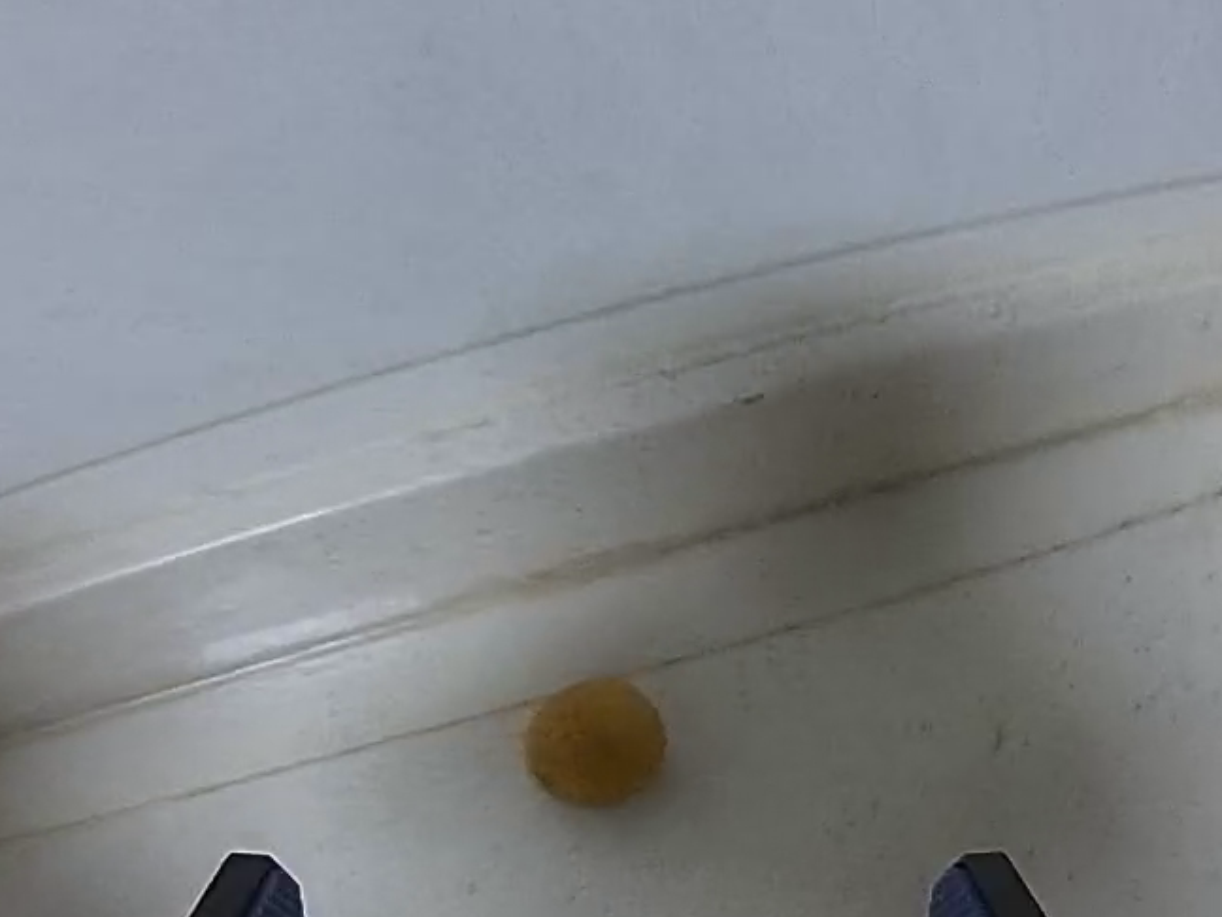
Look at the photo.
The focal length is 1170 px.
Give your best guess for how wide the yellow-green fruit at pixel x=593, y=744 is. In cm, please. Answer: 2.7
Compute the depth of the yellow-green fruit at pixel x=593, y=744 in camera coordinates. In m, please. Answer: 0.223
